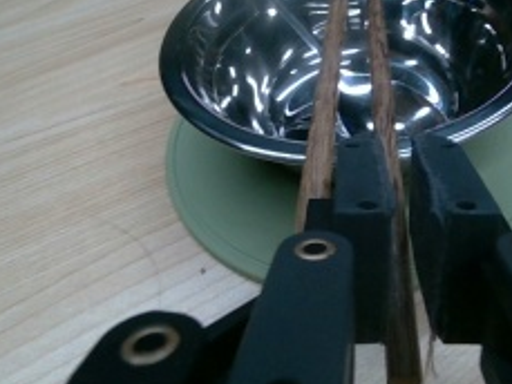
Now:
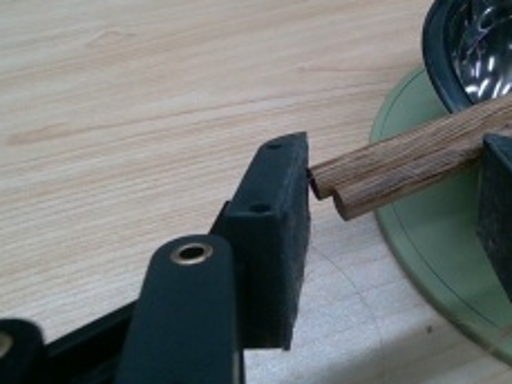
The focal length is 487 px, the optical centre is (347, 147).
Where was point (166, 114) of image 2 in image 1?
[0, 143]
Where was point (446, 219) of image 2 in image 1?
[224, 183]
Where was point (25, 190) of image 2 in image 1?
out of view
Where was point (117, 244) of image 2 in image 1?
out of view
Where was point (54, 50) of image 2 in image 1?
out of view
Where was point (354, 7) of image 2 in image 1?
hidden
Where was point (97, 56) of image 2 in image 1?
out of view
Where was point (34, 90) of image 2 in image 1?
out of view
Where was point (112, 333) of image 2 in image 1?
on the gripper
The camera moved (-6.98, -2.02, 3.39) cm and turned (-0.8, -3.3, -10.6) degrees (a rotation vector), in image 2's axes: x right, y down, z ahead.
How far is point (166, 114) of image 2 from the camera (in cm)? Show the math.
In image 1: (0, 143)
Lens distortion: small
Corrected for the turn = (0, 143) rotated by (0.8, 3.3, 10.6) degrees = (47, 78)
Shift in x = 47 − 166 = -119 px
Pixels from centre = 47 − 347 = -300 px
Depth = (focal length × move right − pixels from centre × move ahead) / shift = (487 × (-6.98) − (-300) × 3.39) / (-119) = (-3399.26 − (-1017)) / (-119) = -2382.26 / (-119) = 20.0 cm
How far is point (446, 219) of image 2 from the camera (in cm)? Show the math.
In image 1: (224, 183)
Lens distortion: small
Corrected for the turn = (224, 183) rotated by (0.8, 3.3, 10.6) degrees = (250, 155)
Shift in x = 250 − 446 = -196 px
Pixels from centre = 250 − 347 = -97 px
Depth = (focal length × move right − pixels from centre × move ahead) / shift = (487 × (-6.98) − (-97) × 3.39) / (-196) = (-3399.26 − (-328.83)) / (-196) = -3070.43 / (-196) = 15.7 cm
